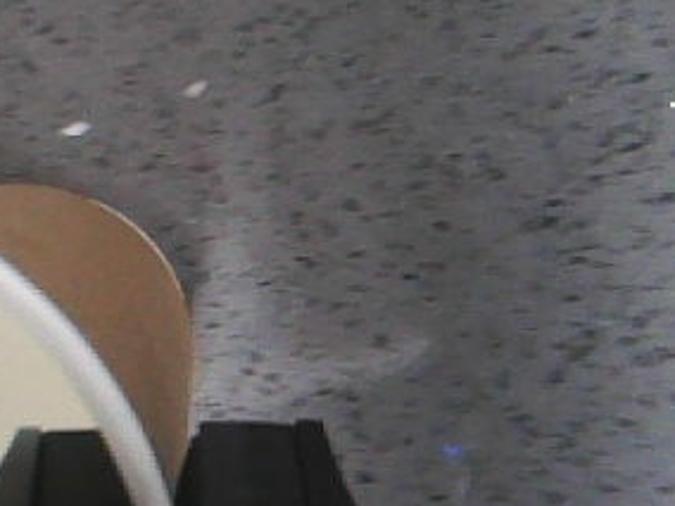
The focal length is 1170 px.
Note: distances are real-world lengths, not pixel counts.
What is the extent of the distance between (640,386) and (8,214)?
0.432ft

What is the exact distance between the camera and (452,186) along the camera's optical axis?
0.226 m

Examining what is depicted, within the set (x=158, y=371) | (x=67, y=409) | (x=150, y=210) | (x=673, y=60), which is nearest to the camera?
(x=158, y=371)

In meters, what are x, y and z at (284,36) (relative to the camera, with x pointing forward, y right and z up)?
(0.231, -0.010, 0.042)

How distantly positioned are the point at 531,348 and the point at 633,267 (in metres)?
0.023

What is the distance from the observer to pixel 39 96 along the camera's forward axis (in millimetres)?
244

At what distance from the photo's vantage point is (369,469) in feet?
0.766

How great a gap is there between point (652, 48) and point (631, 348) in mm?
54

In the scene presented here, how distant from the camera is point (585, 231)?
223 millimetres

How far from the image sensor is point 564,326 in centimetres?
22.5

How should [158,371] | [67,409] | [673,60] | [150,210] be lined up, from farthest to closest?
[150,210]
[673,60]
[67,409]
[158,371]

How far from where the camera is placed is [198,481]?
9.8cm

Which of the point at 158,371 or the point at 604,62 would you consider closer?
the point at 158,371

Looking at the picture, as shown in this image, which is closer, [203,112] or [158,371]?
[158,371]

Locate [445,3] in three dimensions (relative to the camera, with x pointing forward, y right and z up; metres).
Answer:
(0.224, 0.020, 0.047)

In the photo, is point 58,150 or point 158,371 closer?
point 158,371

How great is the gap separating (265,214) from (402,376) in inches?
1.62

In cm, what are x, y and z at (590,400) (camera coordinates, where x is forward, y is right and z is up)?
(22.5, 4.5, -2.7)

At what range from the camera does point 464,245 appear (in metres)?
0.227

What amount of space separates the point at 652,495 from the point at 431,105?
81 mm

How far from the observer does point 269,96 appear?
0.761 ft

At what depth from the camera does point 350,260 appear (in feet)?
0.758

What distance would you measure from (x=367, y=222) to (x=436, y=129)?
0.022m
